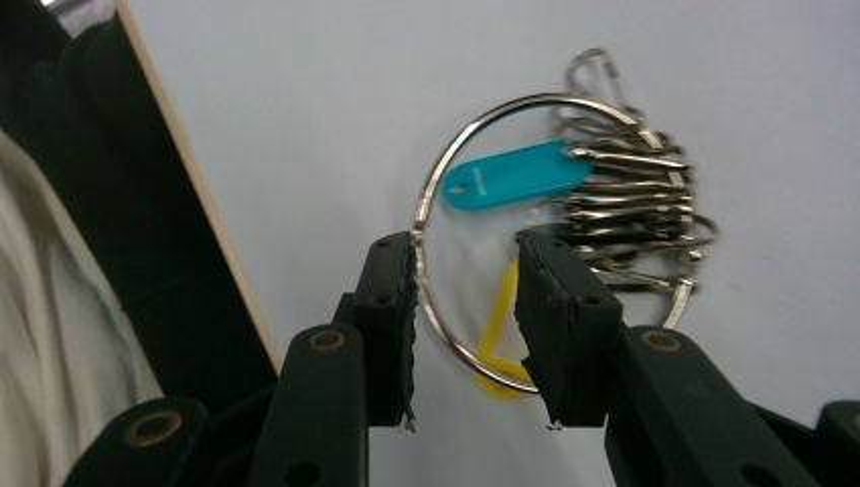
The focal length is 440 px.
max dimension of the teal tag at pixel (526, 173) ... 0.05 meters.
